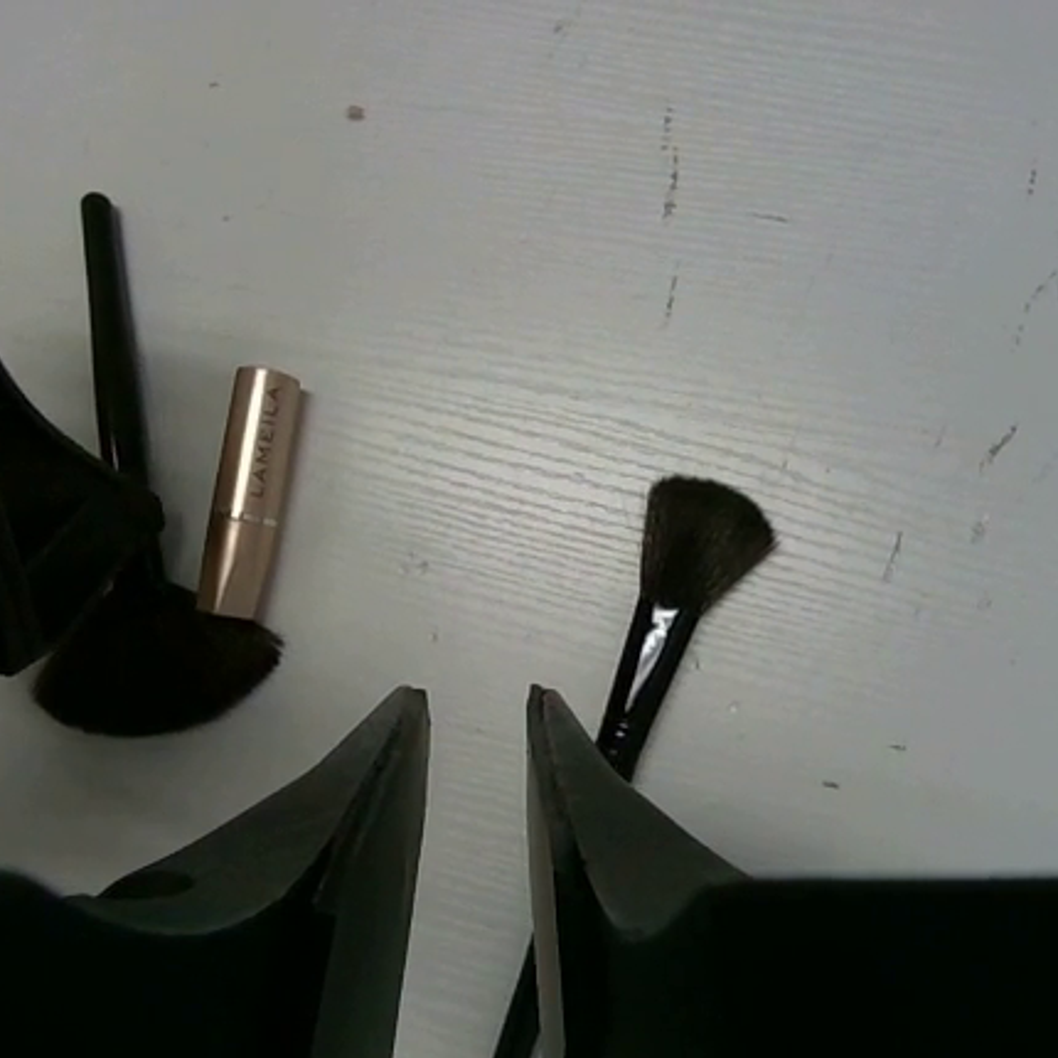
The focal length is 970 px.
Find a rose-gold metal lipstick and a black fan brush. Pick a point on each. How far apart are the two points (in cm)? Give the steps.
Rose-gold metal lipstick: pixel (266, 399), depth ≈ 30.4 cm
Black fan brush: pixel (704, 535), depth ≈ 28.3 cm
Difference across the image ≈ 14.1 cm
Depth difference = 30.4 - 28.3 = 2.1 cm
Straight-line distance = sqrt(difference across the image^2 + depth difference^2) = sqrt(14.1^2 + 2.1^2) = 14.3 cm
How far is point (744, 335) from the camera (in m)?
0.295
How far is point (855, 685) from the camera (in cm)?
28.1
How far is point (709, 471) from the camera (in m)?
0.293
